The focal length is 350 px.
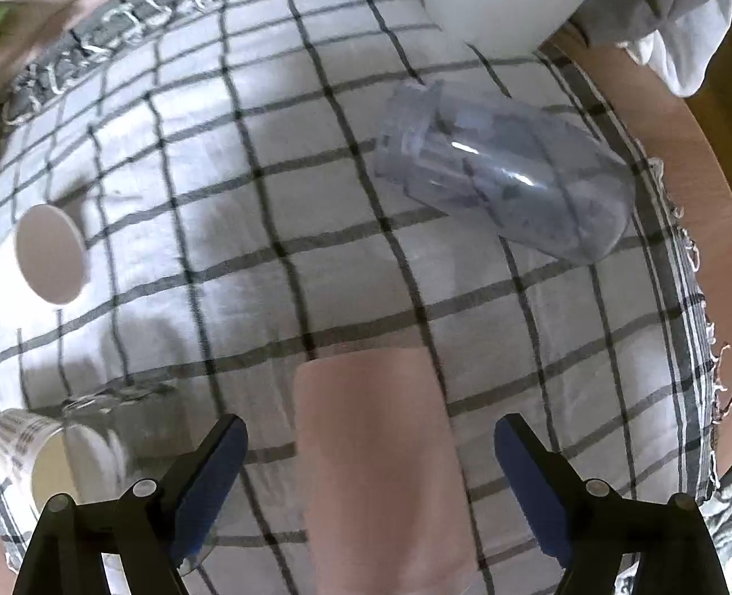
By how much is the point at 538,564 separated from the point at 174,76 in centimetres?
44.5

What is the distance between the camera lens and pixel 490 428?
171mm

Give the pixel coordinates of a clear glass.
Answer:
[110, 438]

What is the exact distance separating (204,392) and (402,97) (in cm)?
17.9

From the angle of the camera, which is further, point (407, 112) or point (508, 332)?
point (508, 332)

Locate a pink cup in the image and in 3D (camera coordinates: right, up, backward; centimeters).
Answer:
(380, 483), at (0.7, -8.3, -14.0)

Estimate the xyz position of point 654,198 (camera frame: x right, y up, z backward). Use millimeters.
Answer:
(220, 82, -190)

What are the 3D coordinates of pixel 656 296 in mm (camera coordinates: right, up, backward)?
(207, 6, -183)

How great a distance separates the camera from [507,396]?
0.570ft

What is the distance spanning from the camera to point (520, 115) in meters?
0.128

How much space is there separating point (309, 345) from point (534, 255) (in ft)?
0.454

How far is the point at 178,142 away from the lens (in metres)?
0.195

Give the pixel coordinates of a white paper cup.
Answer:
[45,263]

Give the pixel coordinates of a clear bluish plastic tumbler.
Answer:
(504, 173)

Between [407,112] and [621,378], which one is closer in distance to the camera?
[407,112]

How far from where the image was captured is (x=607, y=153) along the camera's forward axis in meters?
0.127

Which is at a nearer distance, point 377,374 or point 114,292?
point 377,374

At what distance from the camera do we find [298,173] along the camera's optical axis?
192 millimetres

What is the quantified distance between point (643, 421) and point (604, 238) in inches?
5.58

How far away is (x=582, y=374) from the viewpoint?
176 millimetres

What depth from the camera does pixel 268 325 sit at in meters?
0.178

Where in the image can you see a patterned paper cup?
(31, 460)
